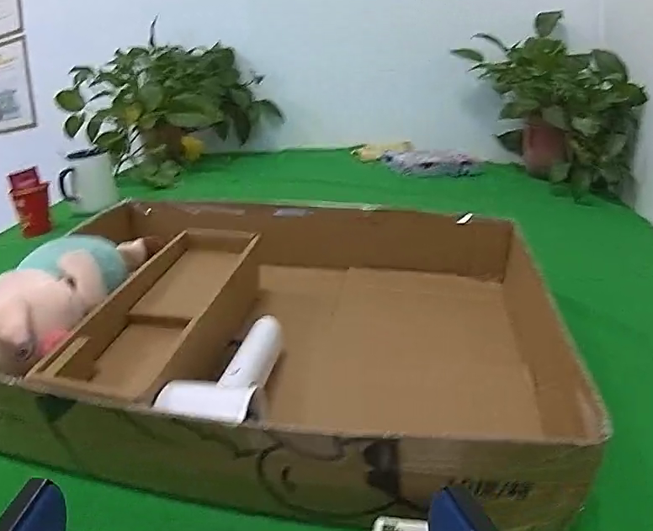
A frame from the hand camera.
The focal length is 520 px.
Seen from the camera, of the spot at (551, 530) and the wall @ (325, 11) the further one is the wall @ (325, 11).
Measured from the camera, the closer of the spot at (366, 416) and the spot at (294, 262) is the spot at (366, 416).
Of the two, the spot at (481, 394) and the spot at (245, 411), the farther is the spot at (481, 394).
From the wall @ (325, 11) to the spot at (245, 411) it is 1.177 m.
